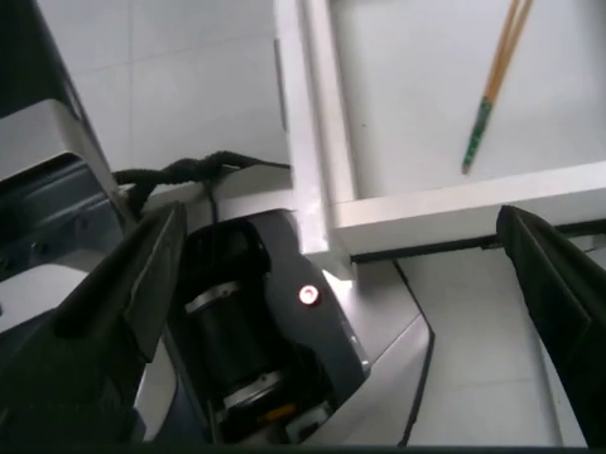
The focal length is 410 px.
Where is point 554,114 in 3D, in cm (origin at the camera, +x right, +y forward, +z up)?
(24.4, 39.0, 11.0)

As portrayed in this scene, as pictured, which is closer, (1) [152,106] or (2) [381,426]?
(2) [381,426]

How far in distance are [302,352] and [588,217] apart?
1.259 feet

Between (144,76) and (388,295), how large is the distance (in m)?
0.804

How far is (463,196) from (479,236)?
123 mm

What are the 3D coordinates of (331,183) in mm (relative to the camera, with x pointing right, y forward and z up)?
(21, 309, 33)

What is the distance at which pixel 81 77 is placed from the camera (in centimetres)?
104.8

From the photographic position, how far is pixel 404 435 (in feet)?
1.657

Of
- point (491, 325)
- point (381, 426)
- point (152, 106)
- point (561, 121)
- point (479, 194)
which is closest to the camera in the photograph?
point (479, 194)

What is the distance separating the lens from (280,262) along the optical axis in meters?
0.606

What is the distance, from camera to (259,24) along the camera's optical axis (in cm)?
93.3

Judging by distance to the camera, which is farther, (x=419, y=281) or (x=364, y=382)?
(x=419, y=281)

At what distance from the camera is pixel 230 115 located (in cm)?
91.2

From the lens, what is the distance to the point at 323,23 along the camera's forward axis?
0.348 meters

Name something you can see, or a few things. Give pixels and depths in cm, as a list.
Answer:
- chopsticks (493,82): 41.1 cm

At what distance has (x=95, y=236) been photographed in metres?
0.318

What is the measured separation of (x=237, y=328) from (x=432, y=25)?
1.584 ft

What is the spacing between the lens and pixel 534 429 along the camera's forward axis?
619 mm
